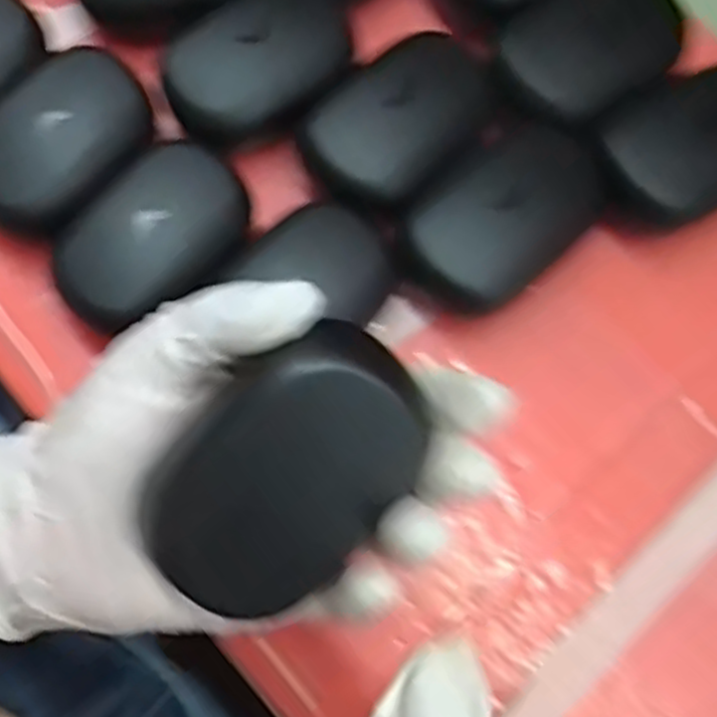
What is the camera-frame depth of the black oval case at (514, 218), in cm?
31.1
